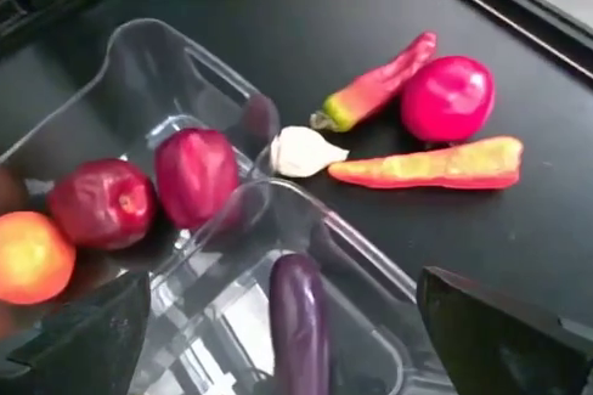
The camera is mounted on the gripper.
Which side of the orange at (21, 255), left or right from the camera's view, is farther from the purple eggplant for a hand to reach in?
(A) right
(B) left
(B) left
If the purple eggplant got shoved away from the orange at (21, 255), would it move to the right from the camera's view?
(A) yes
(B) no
(A) yes
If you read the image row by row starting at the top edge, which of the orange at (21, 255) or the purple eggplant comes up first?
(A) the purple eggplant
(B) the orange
(B) the orange
